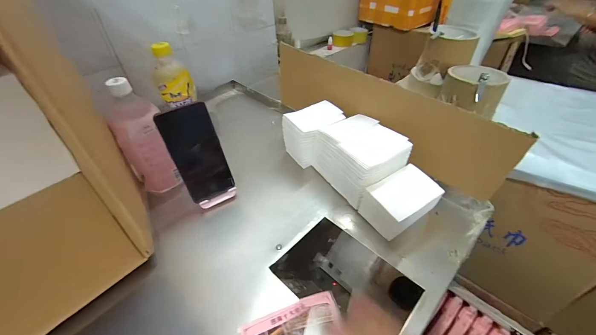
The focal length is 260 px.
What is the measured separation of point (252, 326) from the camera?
12.27 inches

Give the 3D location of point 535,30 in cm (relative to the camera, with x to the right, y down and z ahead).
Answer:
(97.9, -56.6, 107.1)

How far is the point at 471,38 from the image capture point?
1.633ft

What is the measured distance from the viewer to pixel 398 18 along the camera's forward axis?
1.020 metres

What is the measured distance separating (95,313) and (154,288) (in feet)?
0.238

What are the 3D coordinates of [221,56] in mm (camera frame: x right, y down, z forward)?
(-215, -312, 725)

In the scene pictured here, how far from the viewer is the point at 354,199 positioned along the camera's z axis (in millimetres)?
434

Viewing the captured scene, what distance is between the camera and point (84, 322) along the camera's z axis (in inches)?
13.55

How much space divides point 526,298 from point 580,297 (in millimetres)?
89

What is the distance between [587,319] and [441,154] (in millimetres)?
476

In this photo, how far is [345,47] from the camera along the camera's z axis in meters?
1.102

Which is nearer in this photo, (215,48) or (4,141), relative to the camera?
(4,141)

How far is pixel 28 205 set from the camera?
478mm

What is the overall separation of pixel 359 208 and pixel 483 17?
1.650ft

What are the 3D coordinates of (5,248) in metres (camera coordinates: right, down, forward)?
(-0.504, 0.140, 0.447)

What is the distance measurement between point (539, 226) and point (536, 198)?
0.064 m

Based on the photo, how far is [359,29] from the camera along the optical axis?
1.158m

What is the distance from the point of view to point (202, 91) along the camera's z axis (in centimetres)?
72.3

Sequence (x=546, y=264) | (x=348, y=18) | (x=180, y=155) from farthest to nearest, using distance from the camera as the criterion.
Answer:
(x=348, y=18)
(x=546, y=264)
(x=180, y=155)

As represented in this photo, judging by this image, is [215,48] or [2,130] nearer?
[2,130]

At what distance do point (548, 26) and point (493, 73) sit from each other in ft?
3.298

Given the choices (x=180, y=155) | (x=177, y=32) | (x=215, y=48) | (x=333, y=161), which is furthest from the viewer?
(x=215, y=48)

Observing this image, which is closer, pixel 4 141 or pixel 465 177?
pixel 465 177
